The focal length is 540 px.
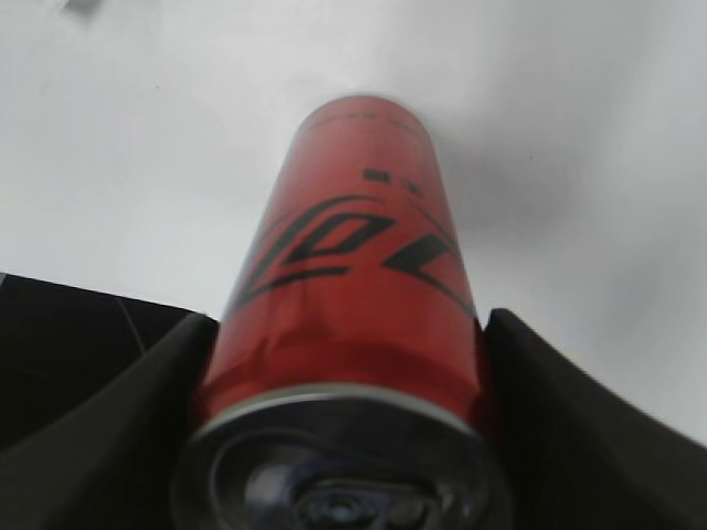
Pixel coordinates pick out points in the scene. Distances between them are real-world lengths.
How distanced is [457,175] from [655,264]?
8.8 centimetres

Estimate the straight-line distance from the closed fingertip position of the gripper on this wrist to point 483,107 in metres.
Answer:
0.111

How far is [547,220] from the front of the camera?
211 millimetres

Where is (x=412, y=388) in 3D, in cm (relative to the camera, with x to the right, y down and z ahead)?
(0.8, 2.0, 7.7)

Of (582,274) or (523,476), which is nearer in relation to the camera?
(523,476)

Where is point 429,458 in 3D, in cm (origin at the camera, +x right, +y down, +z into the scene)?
(1.0, 3.1, 7.8)

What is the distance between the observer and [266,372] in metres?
0.078

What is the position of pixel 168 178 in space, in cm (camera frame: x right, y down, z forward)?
(-7.4, -2.6, 21.6)

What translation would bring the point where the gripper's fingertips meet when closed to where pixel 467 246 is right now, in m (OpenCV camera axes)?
(0.046, -0.025, 0.097)

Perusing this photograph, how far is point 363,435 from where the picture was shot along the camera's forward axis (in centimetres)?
7.6

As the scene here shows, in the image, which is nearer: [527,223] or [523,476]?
[523,476]

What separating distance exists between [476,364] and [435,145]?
12.2 cm

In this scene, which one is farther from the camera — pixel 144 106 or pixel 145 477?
pixel 144 106

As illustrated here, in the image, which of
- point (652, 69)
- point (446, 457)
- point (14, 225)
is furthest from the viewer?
point (14, 225)

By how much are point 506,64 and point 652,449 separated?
5.64 inches

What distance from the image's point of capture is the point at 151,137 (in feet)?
0.679

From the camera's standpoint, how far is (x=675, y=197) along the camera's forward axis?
20.1 cm

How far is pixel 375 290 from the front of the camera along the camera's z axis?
9.0 cm

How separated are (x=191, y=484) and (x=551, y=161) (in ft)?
0.541

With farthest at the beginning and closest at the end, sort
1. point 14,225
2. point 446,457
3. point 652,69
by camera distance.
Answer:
point 14,225
point 652,69
point 446,457

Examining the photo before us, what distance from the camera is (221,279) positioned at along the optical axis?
0.776 ft

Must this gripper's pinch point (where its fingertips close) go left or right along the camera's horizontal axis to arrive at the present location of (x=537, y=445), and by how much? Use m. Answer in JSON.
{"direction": "right", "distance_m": 0.030}

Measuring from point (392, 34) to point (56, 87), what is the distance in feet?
0.401

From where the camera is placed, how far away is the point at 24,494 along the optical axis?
62 millimetres

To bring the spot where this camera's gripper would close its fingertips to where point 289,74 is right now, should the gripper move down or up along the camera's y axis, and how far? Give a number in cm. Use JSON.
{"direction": "up", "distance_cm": 8.5}

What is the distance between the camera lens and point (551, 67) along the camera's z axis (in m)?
0.182

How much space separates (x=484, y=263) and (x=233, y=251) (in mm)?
104
